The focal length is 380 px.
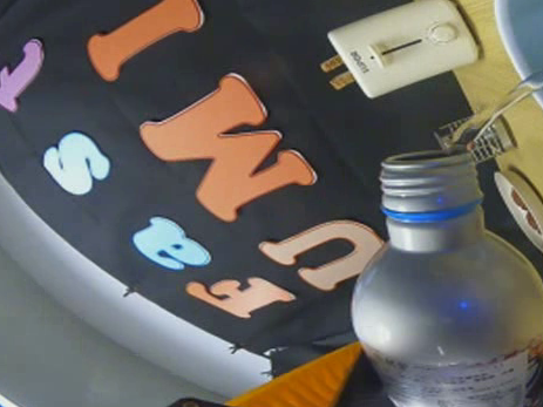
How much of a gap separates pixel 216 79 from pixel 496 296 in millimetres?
793

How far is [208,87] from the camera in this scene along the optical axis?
0.799 meters

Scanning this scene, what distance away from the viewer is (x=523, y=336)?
8.3 cm

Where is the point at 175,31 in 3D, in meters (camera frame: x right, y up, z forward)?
(-0.242, 0.390, 0.719)

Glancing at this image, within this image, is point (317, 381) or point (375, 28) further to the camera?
point (375, 28)

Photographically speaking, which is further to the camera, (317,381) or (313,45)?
(313,45)

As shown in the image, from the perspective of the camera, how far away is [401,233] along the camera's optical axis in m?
0.101

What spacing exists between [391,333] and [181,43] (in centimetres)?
80.9

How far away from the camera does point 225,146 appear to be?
2.924 feet

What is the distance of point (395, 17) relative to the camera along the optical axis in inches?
14.65

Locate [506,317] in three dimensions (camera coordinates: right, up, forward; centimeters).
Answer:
(5.9, -3.6, 8.3)

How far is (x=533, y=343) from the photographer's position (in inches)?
3.31

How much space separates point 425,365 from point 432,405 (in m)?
0.023

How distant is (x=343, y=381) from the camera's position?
0.344 feet

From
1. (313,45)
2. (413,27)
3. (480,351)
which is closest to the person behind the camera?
(480,351)

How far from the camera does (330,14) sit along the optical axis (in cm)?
65.3

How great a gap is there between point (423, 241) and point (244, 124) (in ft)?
2.588
